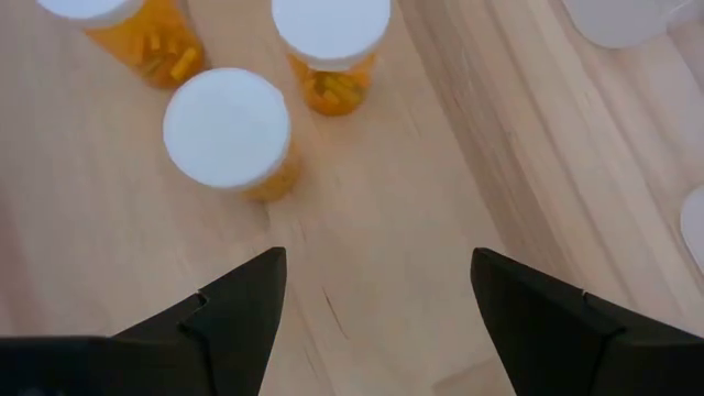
Slicing the image top to bottom at a point between the white cap seen at column 331, row 29 and the medicine bottle seen at column 138, row 28, would the white cap seen at column 331, row 29 be in the left or right half?
right
If the image's left-right axis were kept as is, which side of the white cap seen at column 331, row 29 would the medicine bottle seen at column 138, row 28 be on: right or left?
left
